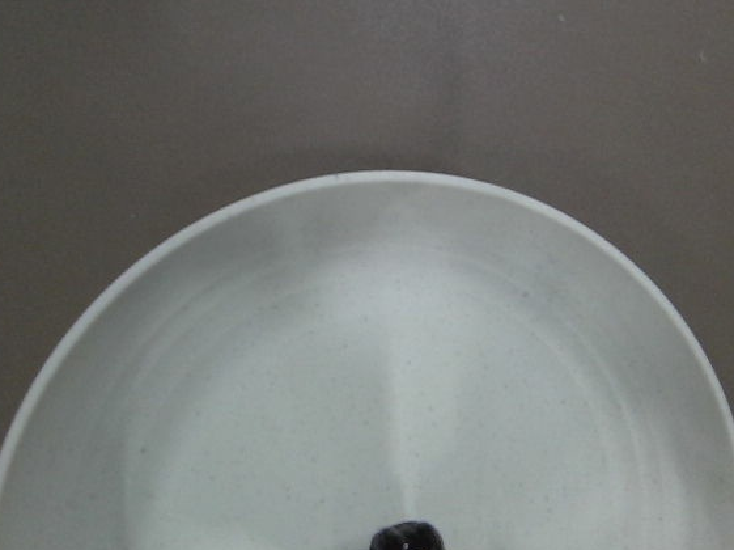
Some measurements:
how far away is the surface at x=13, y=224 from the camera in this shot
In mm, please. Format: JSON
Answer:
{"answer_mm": 165}
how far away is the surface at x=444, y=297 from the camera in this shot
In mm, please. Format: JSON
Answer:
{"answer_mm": 182}
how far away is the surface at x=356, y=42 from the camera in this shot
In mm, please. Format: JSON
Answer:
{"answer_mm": 184}
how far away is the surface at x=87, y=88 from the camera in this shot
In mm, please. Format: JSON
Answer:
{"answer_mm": 169}
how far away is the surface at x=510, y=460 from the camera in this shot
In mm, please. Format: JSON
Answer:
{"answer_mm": 185}
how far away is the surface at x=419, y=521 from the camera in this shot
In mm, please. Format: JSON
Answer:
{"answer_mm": 173}
